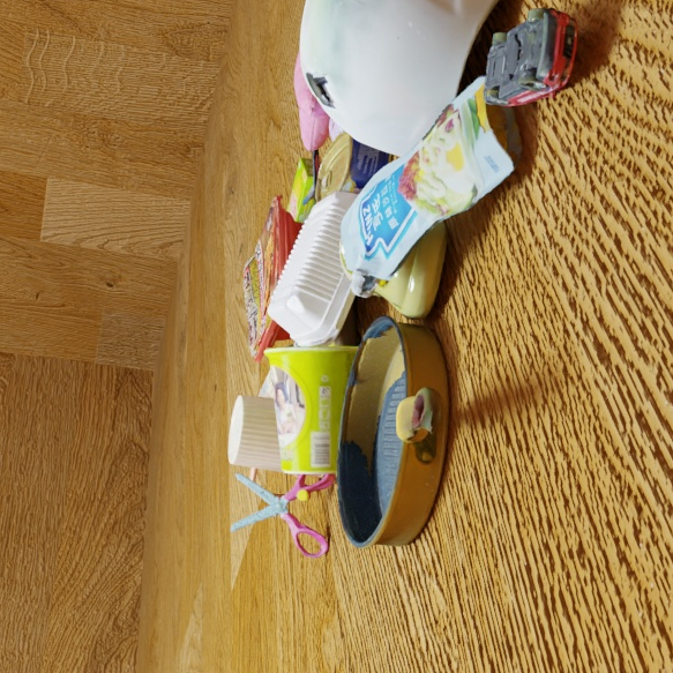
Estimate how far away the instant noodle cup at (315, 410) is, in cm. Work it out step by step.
Opposite edges: (309, 347), (309, 473)
True span ≈ 12.6 cm
Span in the image = 473 - 347 = 126 px
Focal length ≈ 1060 px
Depth = focal length · true span / span in the image = 1060 · 12.6 / 126 = 106.0 cm
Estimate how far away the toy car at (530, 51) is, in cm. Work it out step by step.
Opposite edges: (532, 9), (532, 102)
True span ≈ 6.2 cm
Span in the image = 102 - 9 = 93 px
Depth = focal length · true span / span in the image = 1060 · 6.2 / 93 = 70.7 cm
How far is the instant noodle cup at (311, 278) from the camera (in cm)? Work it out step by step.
Opposite edges: (356, 194), (294, 342)
True span ≈ 16.8 cm
Span in the image = √((356 - 294)² + (342 - 194)²) = 160 px
Depth = focal length · true span / span in the image = 1060 · 16.8 / 160 = 111.3 cm
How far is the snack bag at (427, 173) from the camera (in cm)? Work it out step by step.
Opposite edges: (344, 268), (500, 122)
True span ≈ 16.8 cm
Span in the image = √((500 - 344)² + (268 - 122)²) = 214 px
Depth = focal length · true span / span in the image = 1060 · 16.8 / 214 = 83.2 cm
